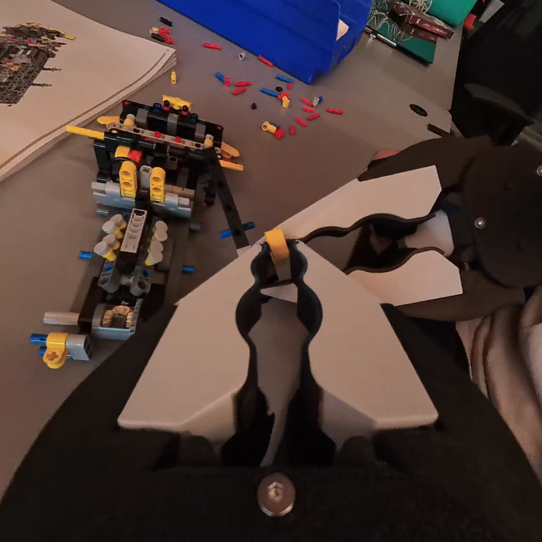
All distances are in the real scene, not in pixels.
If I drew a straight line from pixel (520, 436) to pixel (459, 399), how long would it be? The distance of pixel (520, 436) from pixel (459, 399) is about 24.8 cm.
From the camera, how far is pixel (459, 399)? Pixel (459, 399) appears at a camera distance of 6.7 cm.
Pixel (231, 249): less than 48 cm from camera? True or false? true
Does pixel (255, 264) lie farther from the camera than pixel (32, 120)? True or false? false
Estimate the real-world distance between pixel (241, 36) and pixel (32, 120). The 3D distance between pixel (241, 36) and pixel (32, 120) comes to 32.4 cm.
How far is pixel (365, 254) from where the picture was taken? The distance between the lens and pixel (365, 254) is 27.1 cm.
